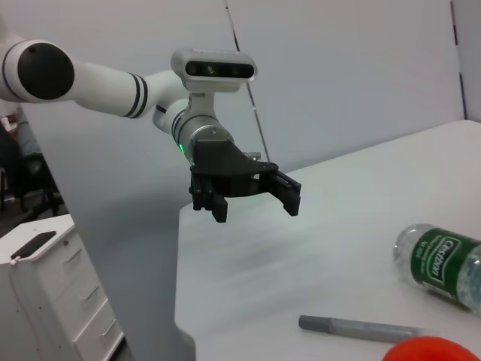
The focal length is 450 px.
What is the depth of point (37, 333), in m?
1.555
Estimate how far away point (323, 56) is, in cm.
85.8
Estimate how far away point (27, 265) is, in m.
1.466
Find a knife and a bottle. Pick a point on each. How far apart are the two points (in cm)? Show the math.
Knife: pixel (361, 328), depth ≈ 42.2 cm
Bottle: pixel (443, 263), depth ≈ 41.5 cm
Gap in the image plane ≈ 9.5 cm
Depth gap = 42.2 - 41.5 = 0.7 cm
Distance = √(gap in the image plane² + depth gap²) = √(9.5² + 0.7²) = 9.5 cm
